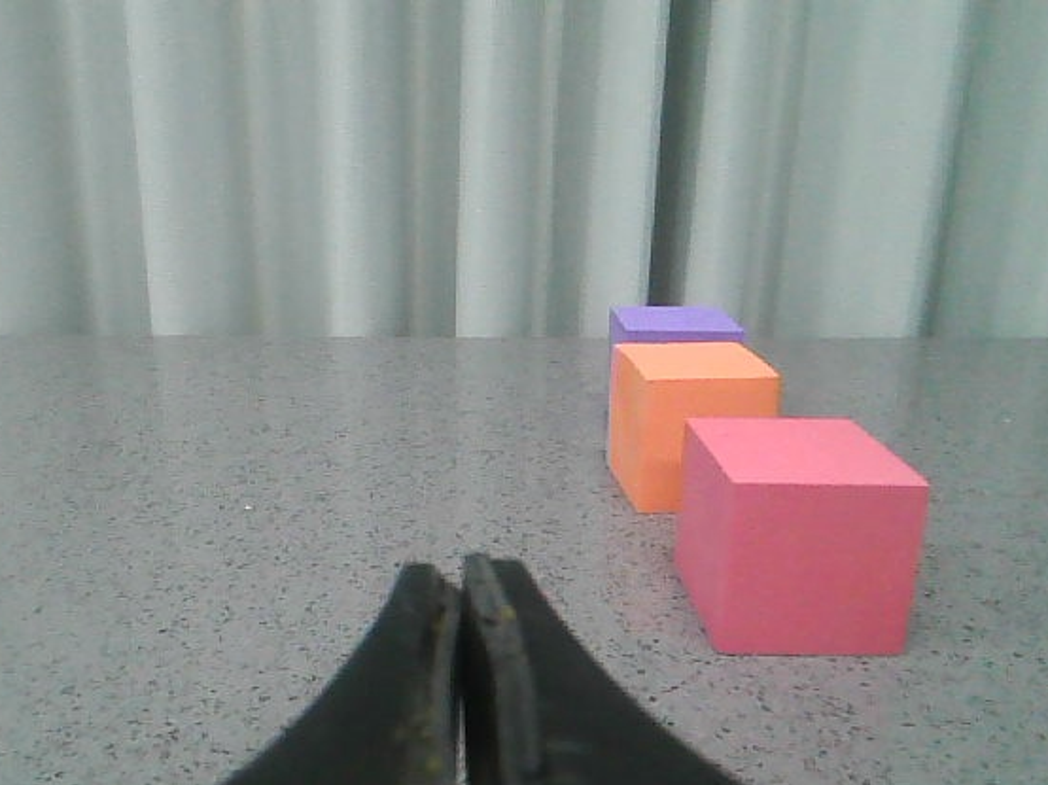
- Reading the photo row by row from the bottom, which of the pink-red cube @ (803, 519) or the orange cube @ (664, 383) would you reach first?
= the pink-red cube
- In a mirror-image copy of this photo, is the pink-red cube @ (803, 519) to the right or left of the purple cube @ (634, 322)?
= left
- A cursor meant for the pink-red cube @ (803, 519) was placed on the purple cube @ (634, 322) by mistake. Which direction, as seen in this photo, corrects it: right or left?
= right
